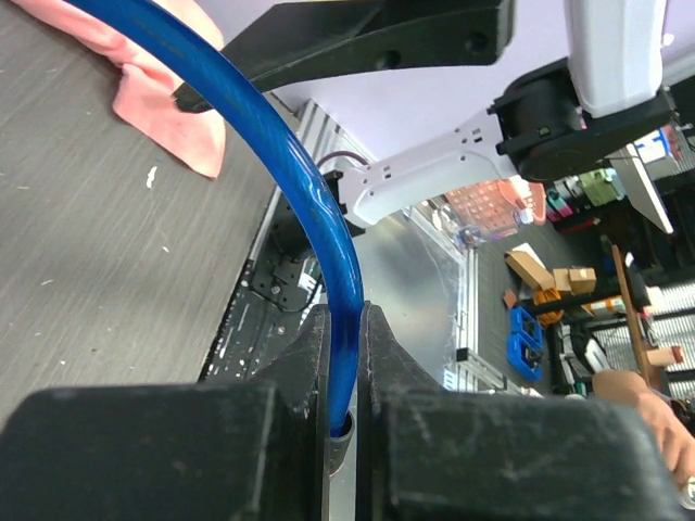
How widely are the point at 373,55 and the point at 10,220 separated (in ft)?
1.30

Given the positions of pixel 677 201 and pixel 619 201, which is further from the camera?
pixel 619 201

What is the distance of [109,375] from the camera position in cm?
41.1

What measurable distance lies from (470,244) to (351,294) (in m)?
1.00

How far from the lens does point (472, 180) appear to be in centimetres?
44.9

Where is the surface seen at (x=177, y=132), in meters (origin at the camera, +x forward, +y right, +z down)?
(0.531, -0.214, -0.162)

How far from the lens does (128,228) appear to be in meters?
0.47

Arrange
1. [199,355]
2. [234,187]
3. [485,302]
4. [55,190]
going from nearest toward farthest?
[55,190] < [199,355] < [234,187] < [485,302]

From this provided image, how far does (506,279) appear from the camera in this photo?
344.0 centimetres

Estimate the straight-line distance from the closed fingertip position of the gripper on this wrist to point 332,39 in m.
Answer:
0.10

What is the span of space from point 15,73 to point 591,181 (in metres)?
4.95

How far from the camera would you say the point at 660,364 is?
98.16 inches

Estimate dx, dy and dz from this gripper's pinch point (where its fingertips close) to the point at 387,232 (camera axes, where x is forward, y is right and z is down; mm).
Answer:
(692, 79, -75)

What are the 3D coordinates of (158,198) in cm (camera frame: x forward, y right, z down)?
(50.7, -22.7, -7.7)

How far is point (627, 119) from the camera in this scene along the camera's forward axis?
349mm

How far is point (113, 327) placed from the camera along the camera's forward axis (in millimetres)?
426

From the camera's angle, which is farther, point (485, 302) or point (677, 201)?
point (677, 201)

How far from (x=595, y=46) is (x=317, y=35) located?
24.5cm

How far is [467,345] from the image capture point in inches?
36.82

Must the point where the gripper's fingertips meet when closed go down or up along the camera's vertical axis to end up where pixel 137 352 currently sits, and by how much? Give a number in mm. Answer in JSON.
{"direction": "down", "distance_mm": 76}

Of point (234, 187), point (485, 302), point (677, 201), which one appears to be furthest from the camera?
point (677, 201)

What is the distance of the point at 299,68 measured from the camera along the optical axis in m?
0.16

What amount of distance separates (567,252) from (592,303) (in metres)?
1.48

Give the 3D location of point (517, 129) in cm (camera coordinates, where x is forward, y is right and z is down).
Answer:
(40.9, 16.3, -12.8)

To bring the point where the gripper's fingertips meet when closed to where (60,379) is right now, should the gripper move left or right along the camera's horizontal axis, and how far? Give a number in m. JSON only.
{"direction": "left", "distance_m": 0.258}

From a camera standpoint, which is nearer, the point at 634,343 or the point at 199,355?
the point at 199,355

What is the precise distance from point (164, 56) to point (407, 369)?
0.10m
